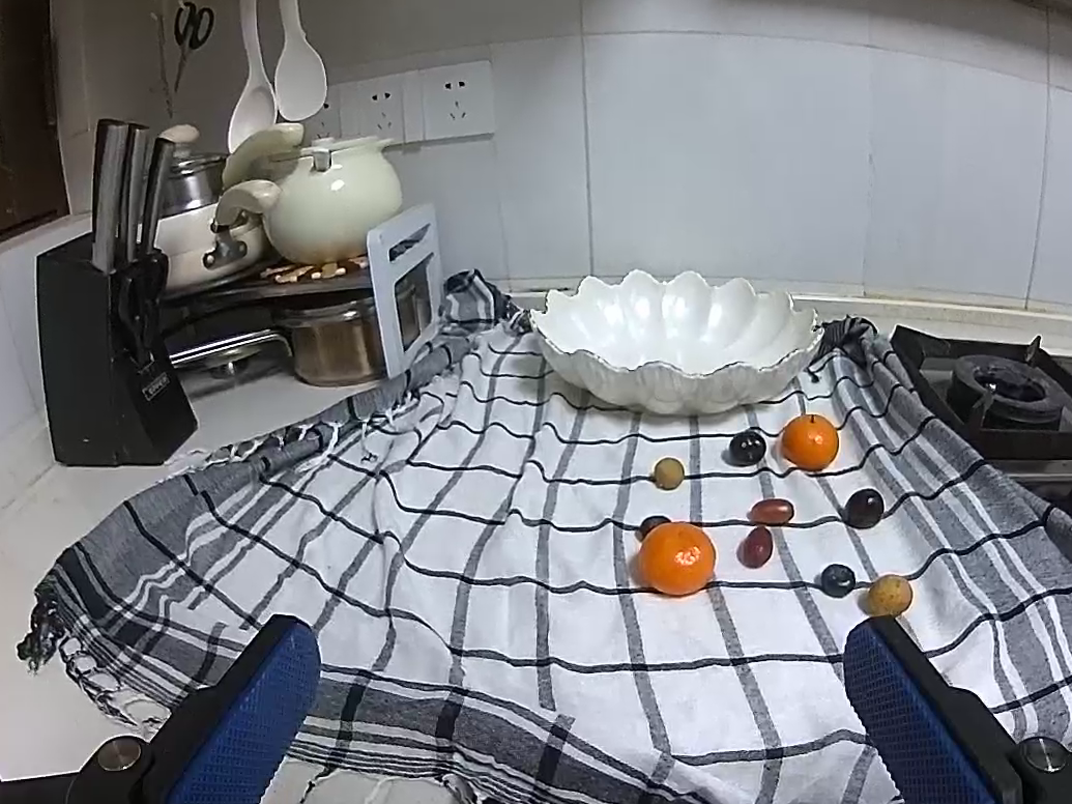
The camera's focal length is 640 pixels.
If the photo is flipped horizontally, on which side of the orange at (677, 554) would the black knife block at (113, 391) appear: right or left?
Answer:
Right.
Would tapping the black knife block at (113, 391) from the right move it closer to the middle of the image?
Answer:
No.
